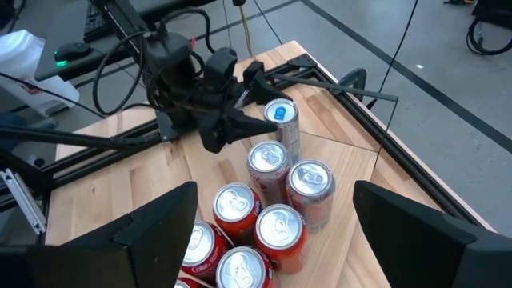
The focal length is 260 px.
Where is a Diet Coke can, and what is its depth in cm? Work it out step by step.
Pixel: (269, 161)
Opposite edges: (250, 172), (287, 172)
Size in pixels = 287 - 250 = 37 px
True size: about 5.2 cm
Distance = focal length * true size / size in pixels = 260 * 5.2 / 37 = 36.5 cm
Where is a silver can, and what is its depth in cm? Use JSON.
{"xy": [282, 109], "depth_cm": 39.8}
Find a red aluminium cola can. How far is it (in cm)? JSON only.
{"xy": [209, 243], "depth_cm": 30.6}
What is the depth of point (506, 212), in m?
1.161
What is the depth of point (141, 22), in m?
0.440
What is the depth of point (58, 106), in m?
2.189
